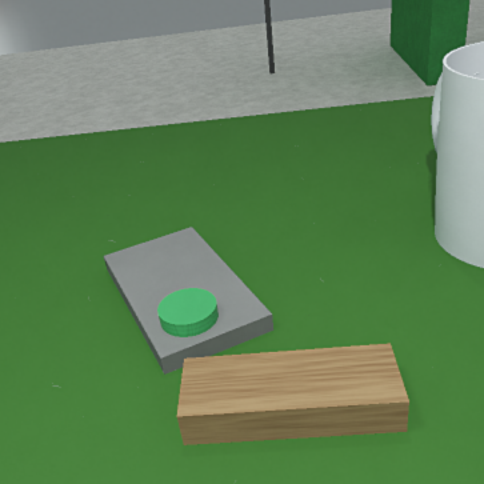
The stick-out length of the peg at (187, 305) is 0.9 centimeters.
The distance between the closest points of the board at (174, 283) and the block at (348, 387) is 1.6 centimeters.
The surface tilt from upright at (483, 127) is 1 degree.
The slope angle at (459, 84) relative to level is 90 degrees.
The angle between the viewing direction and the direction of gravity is 59 degrees.
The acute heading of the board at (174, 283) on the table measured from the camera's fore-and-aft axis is 23 degrees.
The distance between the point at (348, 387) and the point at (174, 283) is 14.2 centimeters.
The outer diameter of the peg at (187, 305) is 3.4 centimeters.
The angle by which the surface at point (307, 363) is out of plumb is 90 degrees.
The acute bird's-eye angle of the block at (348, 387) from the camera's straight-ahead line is 86 degrees.
